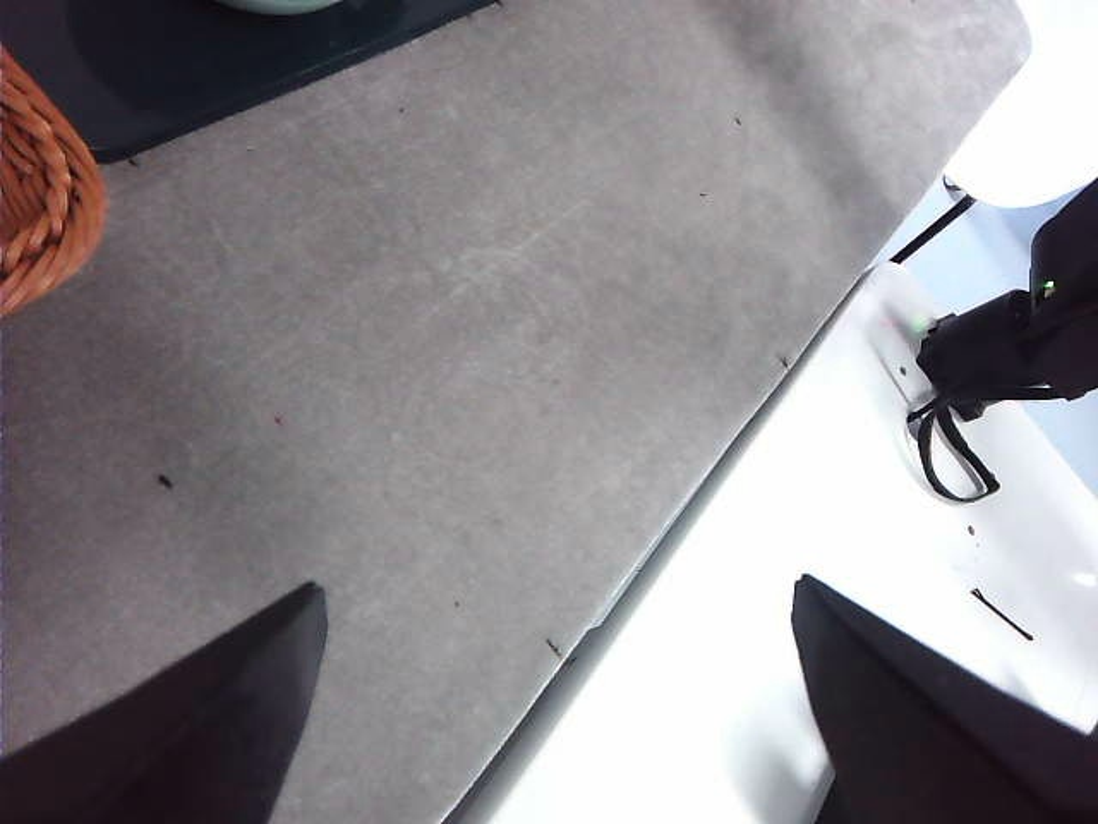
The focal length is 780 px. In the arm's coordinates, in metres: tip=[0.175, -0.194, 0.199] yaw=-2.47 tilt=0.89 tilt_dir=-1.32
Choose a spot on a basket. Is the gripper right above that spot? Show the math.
Basket: at (52, 184)
Where the gripper would land: (330, 695)
Offset right in the image ~ -0.106 m
Offset up in the image ~ 0.124 m
Image right, in the arm's axes = (cos(yaw), sin(yaw)) = (cos(-2.47), sin(-2.47)) = (-0.783, -0.622)
Image up, in the arm's axes = (-sin(yaw), cos(yaw)) = (0.622, -0.783)
Move = offset right * image right + offset up * image up = -0.106 * (-0.783, -0.622) + 0.124 * (0.622, -0.783) = (0.160, -0.031) m
New position = tip + move = (0.175, -0.194) + (0.160, -0.031) = (0.335, -0.225) m
Length of the move = sqrt(0.160**2 + (-0.031)**2) = 0.163 m
Lined up (within 0.02 m)? 0.163 >= 0.02, so no
